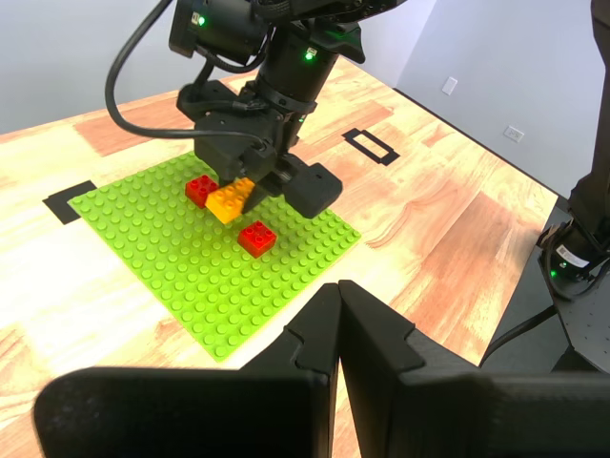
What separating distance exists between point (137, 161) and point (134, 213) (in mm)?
94

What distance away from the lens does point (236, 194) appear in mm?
428

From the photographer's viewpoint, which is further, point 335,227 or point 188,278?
point 335,227

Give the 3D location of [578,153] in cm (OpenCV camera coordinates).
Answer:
(163.0, -44.3, 219.2)

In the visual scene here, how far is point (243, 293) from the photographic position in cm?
39.6

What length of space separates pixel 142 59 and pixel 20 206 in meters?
0.882

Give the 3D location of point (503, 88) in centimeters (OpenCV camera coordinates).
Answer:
(124.7, -86.5, 229.8)

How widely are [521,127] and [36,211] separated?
2.621 meters

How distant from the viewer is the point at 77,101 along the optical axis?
104.0cm

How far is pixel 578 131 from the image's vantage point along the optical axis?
2145mm

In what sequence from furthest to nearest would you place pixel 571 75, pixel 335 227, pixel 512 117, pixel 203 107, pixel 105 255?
1. pixel 512 117
2. pixel 571 75
3. pixel 335 227
4. pixel 105 255
5. pixel 203 107

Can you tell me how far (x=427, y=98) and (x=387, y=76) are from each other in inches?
13.03

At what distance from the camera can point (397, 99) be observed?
0.838m

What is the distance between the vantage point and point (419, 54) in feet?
8.387

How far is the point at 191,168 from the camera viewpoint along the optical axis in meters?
0.504

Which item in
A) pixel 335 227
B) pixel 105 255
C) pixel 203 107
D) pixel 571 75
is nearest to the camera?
pixel 203 107

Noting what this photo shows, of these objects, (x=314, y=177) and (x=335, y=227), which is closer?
(x=314, y=177)

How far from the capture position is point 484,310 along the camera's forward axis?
0.477 metres

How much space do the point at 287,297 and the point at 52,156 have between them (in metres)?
0.335

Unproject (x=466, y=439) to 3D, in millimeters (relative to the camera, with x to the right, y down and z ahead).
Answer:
(17, 22, 39)

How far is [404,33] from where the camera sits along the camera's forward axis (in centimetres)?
236.9

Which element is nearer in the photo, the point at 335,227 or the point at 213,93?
the point at 213,93

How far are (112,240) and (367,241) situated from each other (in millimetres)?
307
